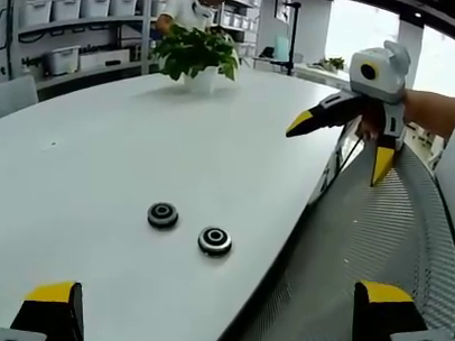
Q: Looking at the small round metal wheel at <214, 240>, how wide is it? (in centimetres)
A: 4.2 centimetres
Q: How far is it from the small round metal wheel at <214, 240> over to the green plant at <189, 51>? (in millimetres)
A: 803 millimetres
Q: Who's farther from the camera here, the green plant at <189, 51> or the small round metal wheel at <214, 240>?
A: The green plant
